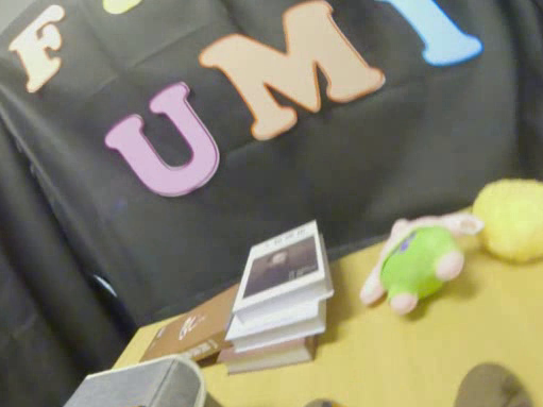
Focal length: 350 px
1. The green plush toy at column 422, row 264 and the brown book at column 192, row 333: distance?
Roughly 45.4 centimeters in a straight line.
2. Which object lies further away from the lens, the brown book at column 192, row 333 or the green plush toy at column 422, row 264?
the brown book
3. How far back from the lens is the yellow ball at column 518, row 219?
Depth: 45.2 centimeters.
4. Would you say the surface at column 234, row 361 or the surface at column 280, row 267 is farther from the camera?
The surface at column 280, row 267 is further.
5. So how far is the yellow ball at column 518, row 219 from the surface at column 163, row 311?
103.3 centimeters
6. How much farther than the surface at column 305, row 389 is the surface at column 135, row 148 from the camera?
51.5 centimeters farther.
